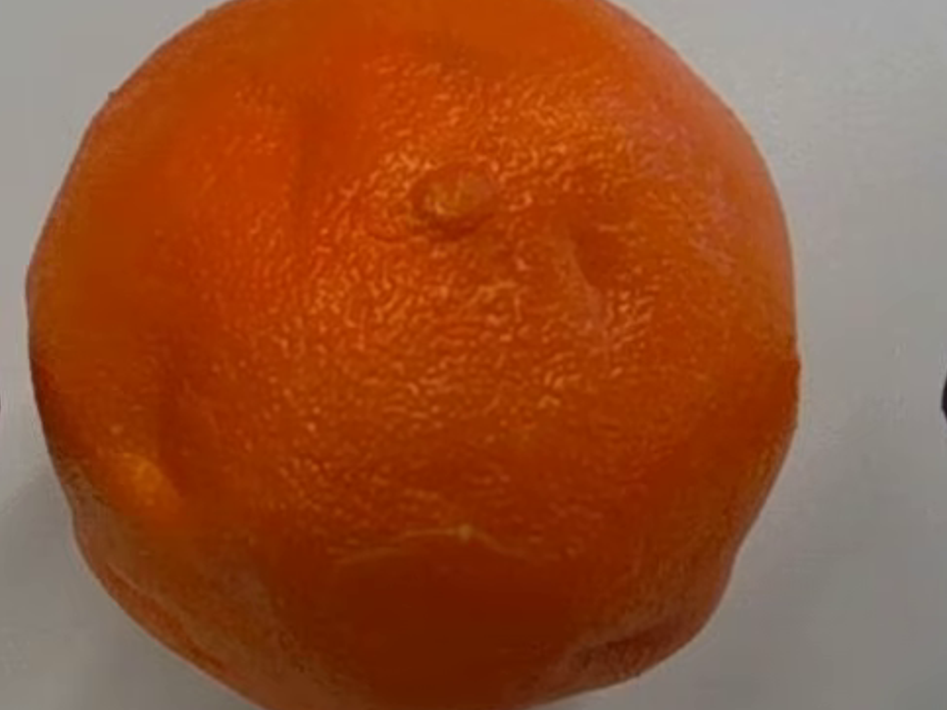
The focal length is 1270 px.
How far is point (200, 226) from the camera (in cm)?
9.9
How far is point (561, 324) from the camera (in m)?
0.097
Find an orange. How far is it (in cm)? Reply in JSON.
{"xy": [416, 346], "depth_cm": 9.5}
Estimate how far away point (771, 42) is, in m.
0.186
